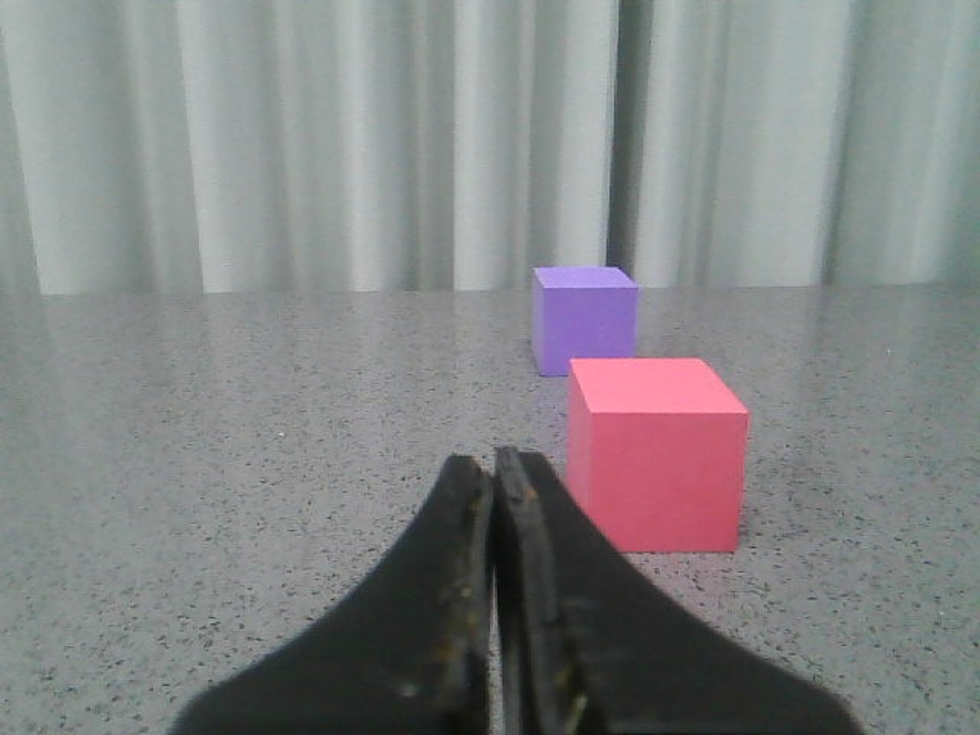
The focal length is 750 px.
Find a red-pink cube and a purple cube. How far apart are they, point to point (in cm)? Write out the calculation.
Red-pink cube: pixel (659, 429), depth ≈ 28.5 cm
Purple cube: pixel (584, 305), depth ≈ 47.8 cm
Offset across the image ≈ 5.4 cm
Depth offset = 47.8 - 28.5 = 19.3 cm
Straight-line distance = √(offset across the image² + depth offset²) = √(5.4² + 19.3²) = 20.0 cm
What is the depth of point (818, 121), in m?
0.689
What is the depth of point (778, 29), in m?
0.676
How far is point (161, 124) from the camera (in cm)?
67.2
